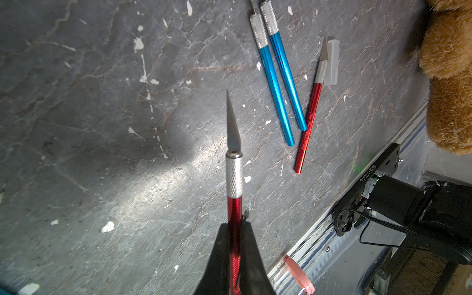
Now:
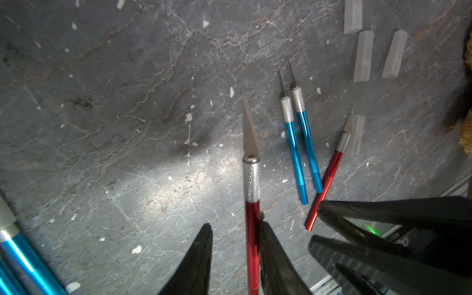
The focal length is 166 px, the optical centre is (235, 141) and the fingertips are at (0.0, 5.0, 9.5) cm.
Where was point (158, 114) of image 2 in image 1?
[92, 39]
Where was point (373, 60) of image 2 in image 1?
out of view
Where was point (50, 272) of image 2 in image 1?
out of view
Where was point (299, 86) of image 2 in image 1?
[268, 1]
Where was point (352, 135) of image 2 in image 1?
[329, 63]
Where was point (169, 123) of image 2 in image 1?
[112, 53]
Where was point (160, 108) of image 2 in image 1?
[93, 30]
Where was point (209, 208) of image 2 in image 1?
[189, 163]
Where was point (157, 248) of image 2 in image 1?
[134, 221]
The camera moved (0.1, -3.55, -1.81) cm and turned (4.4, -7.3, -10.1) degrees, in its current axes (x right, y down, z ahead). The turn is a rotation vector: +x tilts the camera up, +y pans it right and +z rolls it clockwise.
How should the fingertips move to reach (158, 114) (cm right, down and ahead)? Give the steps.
Same point in image 1: (92, 39)
Lens distortion: small
With the camera's turn undone = (92, 39) rotated by (-4.4, 7.3, 10.1) degrees = (146, 45)
Parallax in y = 45 - 114 = -69 px
Pixels from centre = 45 - 141 = -96 px
Depth = (focal length * move down - pixels from centre * move ahead) / parallax = (166 * (-3.55) - (-96) * (-1.81)) / (-69) = (-589.3 - 173.76) / (-69) = -763.06 / (-69) = 11.1 cm
Right of the camera = (x - centre x) * depth / focal length = (158 - 235) * 11.1 / 166 = -5.1 cm
Down from the camera = (y - centre y) * depth / focal length = (114 - 141) * 11.1 / 166 = -1.8 cm
Offset = (right, down, depth) - fingertips = (-5.1, -1.8, 11.1) - (0.0, 5.0, 9.5) = (-5.1, -6.8, 1.6) cm
Is that point where the fingertips would close? no
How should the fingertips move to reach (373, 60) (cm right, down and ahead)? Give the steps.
Same point in image 1: out of view, so can't triangulate
Depth ≈ 16.4 cm
Right of the camera ≈ 13.7 cm
Down from the camera ≈ -7.5 cm
Offset = (right, down, depth) - fingertips = (13.7, -7.5, 16.4) - (0.0, 5.0, 9.5) = (13.7, -12.5, 6.9) cm
Is that point where the fingertips would close? no
